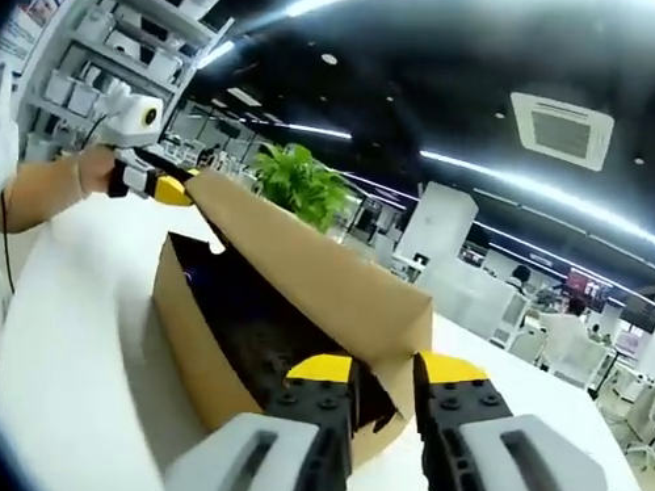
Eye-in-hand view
Question: How far does the camera sit from the plant @ x=295, y=183? Round it. Don't use digits.
Answer: three feet

Question: Along the viewing direction, how far away is pixel x=557, y=32? Round it. Don't use digits.
Answer: three feet

Question: How far away from the viewer does pixel x=318, y=78 sit? Round it. Don't use digits.
Answer: twelve feet

Question: Answer this for the image: pixel x=194, y=423 closer to the camera than pixel x=444, y=310? Yes or no?
Answer: yes

Question: Work out how far pixel x=572, y=192 is from the camera's viewpoint. Round it. Don't use digits.
Answer: eight feet

